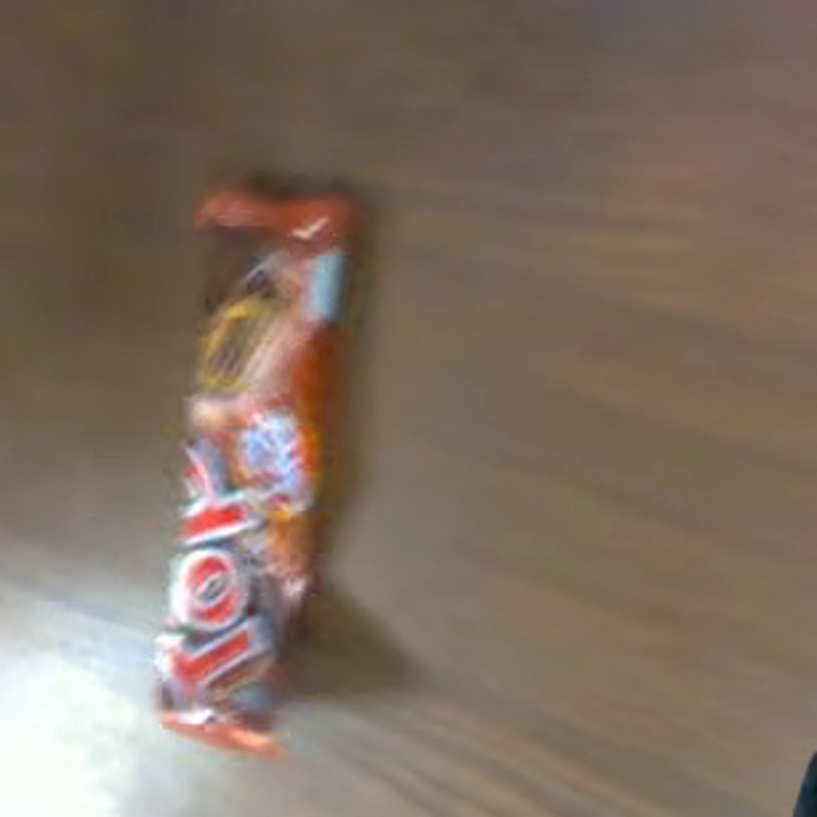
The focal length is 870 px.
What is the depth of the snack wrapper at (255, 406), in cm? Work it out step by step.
Physical size ≈ 16.5 cm
Edges: (222, 743), (277, 197)
Apparent size = √((277 - 222)² + (743 - 197)²) = 549 px
Distance = focal length × physical size / apparent size = 870 × 16.5 / 549 = 26.1 cm
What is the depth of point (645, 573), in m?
0.228
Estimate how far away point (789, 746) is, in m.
0.214
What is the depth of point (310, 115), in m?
0.262
